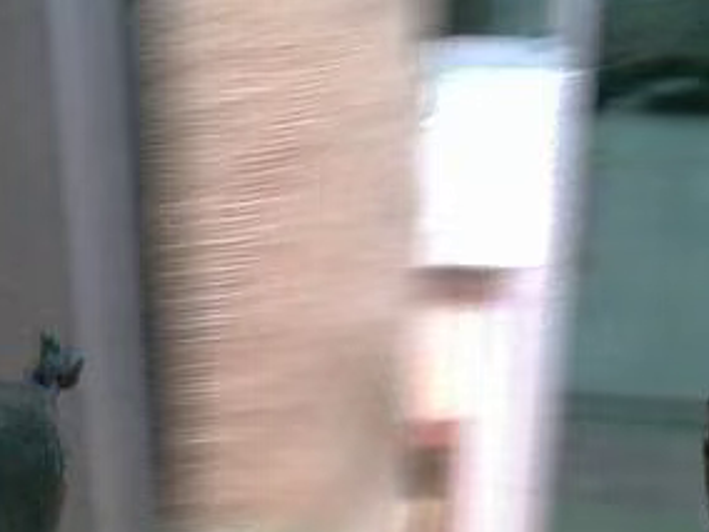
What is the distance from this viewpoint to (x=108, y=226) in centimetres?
19.4

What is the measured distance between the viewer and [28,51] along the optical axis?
0.179 metres

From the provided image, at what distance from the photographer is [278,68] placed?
21.1 centimetres

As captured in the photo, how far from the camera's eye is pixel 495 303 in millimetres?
734

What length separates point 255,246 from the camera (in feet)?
0.695

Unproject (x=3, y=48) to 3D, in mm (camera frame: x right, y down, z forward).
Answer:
(-62, -38, 178)

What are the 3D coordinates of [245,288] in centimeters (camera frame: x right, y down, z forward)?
(-2.3, 0.5, 21.1)

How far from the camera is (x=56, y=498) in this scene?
9.3 centimetres

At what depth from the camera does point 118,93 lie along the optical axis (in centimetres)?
18.7

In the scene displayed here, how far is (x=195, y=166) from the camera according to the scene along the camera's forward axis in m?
0.195

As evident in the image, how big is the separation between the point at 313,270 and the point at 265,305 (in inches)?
0.79

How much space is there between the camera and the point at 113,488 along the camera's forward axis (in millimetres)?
208

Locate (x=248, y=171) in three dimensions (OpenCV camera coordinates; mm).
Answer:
(-22, -19, 206)
